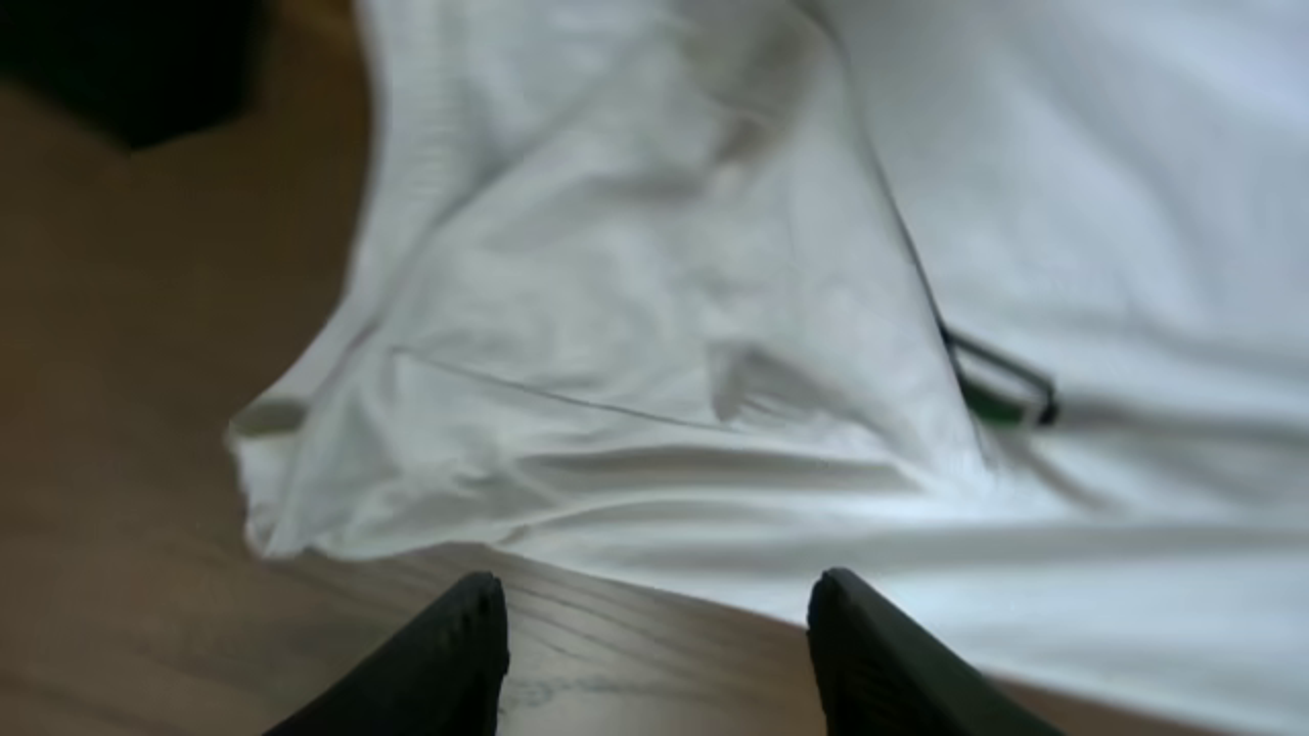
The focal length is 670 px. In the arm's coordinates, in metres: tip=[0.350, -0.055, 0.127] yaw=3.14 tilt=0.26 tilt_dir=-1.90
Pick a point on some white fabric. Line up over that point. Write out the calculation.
White fabric: at (620, 381)
Where the gripper would land: (625, 388)
Offset right in the picture ≈ -0.002 m
Offset up in the picture ≈ 0.003 m
Picture right, in the arm's axes = (cos(yaw), sin(yaw)) = (cos(3.14), sin(3.14)) = (-1.000, 0.002)
Picture up, in the arm's axes = (-sin(yaw), cos(yaw)) = (-0.002, -1.000)
Move = offset right * picture right + offset up * picture up = -0.002 * (-1.000, 0.002) + 0.003 * (-0.002, -1.000) = (0.002, -0.003) m
New position = tip + move = (0.350, -0.055) + (0.002, -0.003) = (0.352, -0.058) m
Length of the move = sqrt(0.002^2 + (-0.003)^2) = 0.004 m
Lined up to begin with (within 0.02 m)? 0.004 < 0.02, so yes
